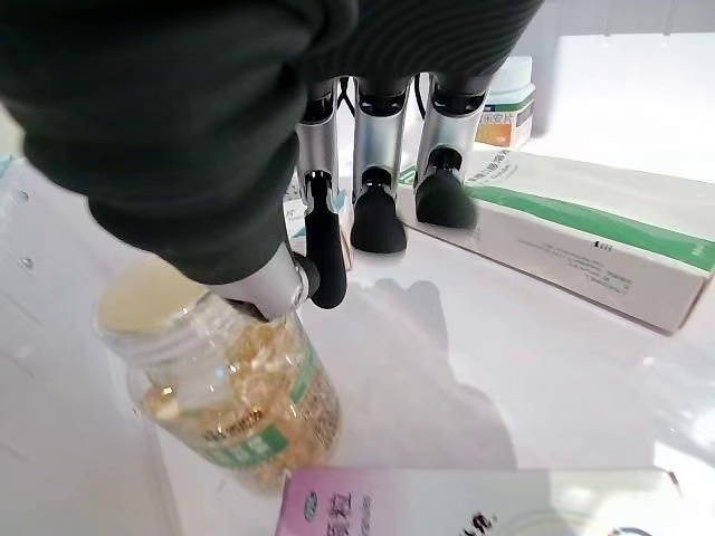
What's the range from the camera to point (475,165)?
Around 24.2 cm.
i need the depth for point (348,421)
Around 15.9 cm.
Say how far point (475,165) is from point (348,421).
Around 18.7 cm.
